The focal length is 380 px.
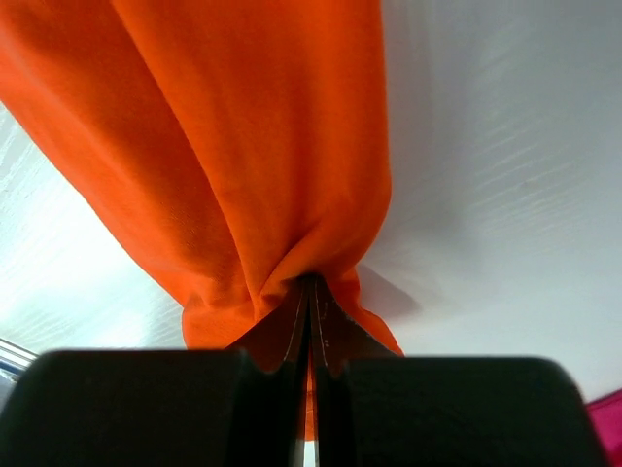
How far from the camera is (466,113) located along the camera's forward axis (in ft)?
0.326

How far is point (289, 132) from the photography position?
4.27 inches

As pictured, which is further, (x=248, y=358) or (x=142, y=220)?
(x=142, y=220)

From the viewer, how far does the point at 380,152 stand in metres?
0.108

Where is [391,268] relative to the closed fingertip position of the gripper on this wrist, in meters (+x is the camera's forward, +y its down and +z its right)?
(0.000, -0.006, 0.033)

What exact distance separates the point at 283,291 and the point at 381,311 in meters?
0.056

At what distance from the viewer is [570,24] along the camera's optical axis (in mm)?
81

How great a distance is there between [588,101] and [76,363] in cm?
11.5

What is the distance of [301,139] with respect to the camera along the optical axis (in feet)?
0.359

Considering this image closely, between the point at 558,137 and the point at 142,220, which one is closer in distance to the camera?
the point at 558,137

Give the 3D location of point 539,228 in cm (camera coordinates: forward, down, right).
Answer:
(12.3, -0.3, 7.4)

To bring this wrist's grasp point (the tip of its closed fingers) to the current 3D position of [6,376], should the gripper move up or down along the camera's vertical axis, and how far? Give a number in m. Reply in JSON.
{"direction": "down", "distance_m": 0.114}

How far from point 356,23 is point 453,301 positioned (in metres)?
0.116

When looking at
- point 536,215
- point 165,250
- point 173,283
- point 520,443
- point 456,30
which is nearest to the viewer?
point 520,443

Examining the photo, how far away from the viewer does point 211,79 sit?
10.1 cm

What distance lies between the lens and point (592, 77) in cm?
8.8

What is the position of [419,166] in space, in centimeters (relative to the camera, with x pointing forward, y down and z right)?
(11.4, -2.2, 3.2)

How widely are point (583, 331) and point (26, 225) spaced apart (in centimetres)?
25.4

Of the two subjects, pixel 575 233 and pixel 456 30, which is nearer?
pixel 456 30

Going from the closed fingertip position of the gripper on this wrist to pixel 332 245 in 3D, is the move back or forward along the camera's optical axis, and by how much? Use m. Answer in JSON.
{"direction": "back", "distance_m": 0.022}

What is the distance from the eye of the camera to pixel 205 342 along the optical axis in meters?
0.189

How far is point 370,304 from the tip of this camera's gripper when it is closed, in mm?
36

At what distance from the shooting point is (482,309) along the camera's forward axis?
15.9 cm

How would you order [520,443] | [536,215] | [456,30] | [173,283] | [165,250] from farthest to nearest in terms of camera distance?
[173,283] → [165,250] → [536,215] → [456,30] → [520,443]

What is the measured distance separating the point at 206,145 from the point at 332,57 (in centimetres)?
4.6

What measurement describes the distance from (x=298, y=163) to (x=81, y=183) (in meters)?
0.081

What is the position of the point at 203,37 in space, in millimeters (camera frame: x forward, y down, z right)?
(94, -50, -27)
